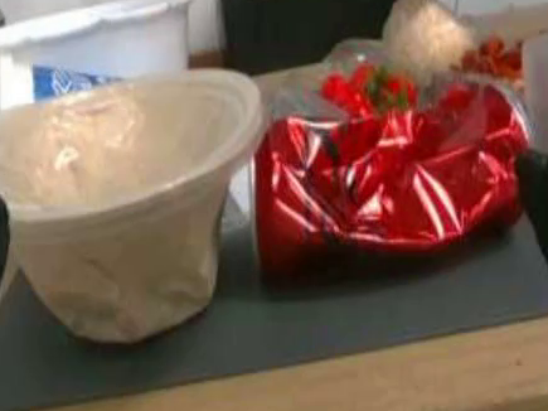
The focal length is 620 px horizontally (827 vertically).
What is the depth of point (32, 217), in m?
0.197
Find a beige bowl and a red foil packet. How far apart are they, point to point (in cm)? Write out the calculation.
Beige bowl: at (112, 175), depth: about 35.1 cm
Red foil packet: at (397, 182), depth: about 27.8 cm
Offset across the image: about 14.0 cm
Depth offset = 35.1 - 27.8 = 7.3 cm
Total distance = sqrt(offset across the image^2 + depth offset^2) = sqrt(14.0^2 + 7.3^2) = 15.8 cm
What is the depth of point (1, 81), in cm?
39.0
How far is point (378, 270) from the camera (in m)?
0.276
